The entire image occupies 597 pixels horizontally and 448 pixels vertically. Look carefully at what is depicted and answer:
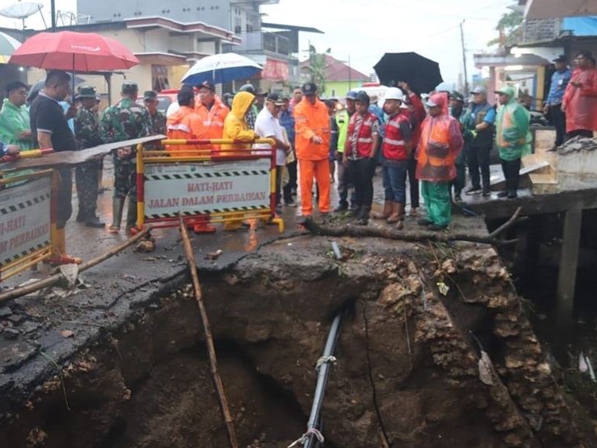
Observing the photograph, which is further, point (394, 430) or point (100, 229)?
point (100, 229)

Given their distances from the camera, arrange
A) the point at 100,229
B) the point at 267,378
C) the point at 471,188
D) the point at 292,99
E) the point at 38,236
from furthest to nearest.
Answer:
the point at 292,99 > the point at 471,188 > the point at 100,229 > the point at 267,378 > the point at 38,236

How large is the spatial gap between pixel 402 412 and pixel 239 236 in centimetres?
274

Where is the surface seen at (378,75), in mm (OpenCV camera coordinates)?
(1132, -2110, 8600)

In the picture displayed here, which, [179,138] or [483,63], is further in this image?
[483,63]

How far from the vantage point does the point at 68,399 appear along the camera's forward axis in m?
4.38

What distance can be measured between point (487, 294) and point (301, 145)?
10.1 feet

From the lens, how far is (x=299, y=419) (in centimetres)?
669

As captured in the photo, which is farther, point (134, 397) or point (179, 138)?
point (179, 138)

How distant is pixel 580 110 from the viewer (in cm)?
989

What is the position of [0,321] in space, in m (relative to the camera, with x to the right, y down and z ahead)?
(-2.28, 0.74, 4.69)

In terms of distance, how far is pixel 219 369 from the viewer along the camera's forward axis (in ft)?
20.9

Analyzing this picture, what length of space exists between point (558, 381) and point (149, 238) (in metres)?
5.80

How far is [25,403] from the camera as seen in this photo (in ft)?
13.0

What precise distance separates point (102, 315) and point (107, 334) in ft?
0.73

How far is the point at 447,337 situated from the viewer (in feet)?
20.5

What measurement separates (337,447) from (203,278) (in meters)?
2.27

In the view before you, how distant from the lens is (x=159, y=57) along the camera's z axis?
25.9m

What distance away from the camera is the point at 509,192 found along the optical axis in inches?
361

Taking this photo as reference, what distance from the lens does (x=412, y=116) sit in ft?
26.5

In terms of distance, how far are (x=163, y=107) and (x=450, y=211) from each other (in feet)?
33.9

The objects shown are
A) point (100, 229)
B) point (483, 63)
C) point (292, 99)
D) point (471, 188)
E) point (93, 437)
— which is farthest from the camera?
point (483, 63)

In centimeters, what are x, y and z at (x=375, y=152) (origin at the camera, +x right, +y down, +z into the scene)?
(100, -93, 786)
